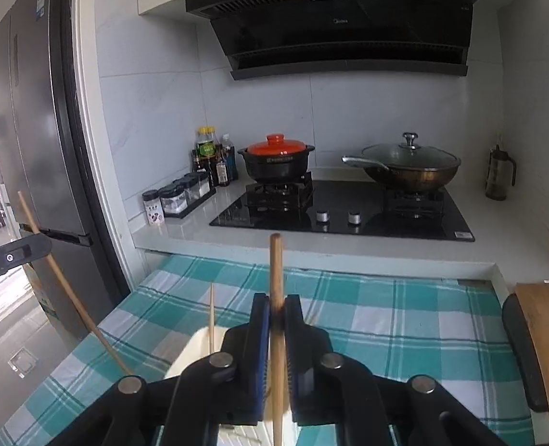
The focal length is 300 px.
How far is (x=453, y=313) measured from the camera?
0.509 meters

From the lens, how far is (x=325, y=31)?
0.820 meters

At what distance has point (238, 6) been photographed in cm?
75.9

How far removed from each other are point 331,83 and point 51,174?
1102 millimetres

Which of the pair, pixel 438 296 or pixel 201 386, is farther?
pixel 438 296

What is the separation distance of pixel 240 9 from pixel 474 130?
958 millimetres

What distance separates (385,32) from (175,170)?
0.905m

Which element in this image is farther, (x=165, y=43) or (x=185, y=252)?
(x=165, y=43)

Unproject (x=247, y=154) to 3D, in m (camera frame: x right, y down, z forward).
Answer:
(-0.087, -0.217, 0.922)

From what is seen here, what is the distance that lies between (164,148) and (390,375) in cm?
99.2

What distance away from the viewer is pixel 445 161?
2.346 ft

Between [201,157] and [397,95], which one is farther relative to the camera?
[201,157]

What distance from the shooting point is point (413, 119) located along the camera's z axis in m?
0.987

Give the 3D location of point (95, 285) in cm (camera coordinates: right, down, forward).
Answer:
(-71.5, 24.7, 100.7)

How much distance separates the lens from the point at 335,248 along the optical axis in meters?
0.692

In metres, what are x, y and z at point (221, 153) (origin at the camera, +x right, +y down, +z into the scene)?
(-0.220, -0.287, 1.185)

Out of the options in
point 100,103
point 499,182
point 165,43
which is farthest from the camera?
point 165,43

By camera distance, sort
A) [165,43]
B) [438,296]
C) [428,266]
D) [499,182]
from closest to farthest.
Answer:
[438,296], [428,266], [499,182], [165,43]

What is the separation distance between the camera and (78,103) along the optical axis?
25.54 inches

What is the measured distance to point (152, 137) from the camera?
37.20 inches

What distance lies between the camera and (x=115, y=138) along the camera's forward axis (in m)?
0.778

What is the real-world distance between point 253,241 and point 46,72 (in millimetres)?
883

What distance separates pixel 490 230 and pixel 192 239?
0.849 meters
